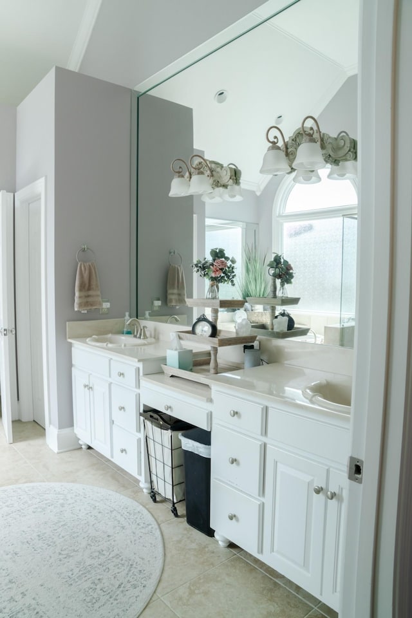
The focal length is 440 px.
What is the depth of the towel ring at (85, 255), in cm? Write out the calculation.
Edge pixels: (76, 257), (95, 257)
Physical span ~ 14.8 cm
Span in pixels = 95 - 76 = 19 px
Distance from the camera = focal length * physical span / span in pixels = 440 * 14.8 / 19 = 342.7 cm
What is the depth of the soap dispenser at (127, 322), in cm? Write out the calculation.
Edge pixels: (127, 311), (127, 335)
Physical span ~ 18.9 cm
Span in pixels = 335 - 311 = 24 px
Distance from the camera = focal length * physical span / span in pixels = 440 * 18.9 / 24 = 346.5 cm
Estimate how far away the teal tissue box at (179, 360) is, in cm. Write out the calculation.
Edge pixels: (166, 359), (193, 359)
Physical span ~ 15.6 cm
Span in pixels = 193 - 166 = 27 px
Distance from the camera = focal length * physical span / span in pixels = 440 * 15.6 / 27 = 254.2 cm
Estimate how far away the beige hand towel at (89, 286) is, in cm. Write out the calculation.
Edge pixels: (88, 261), (88, 310)
Physical span ~ 37.2 cm
Span in pixels = 310 - 261 = 49 px
Distance from the camera = focal length * physical span / span in pixels = 440 * 37.2 / 49 = 334.0 cm
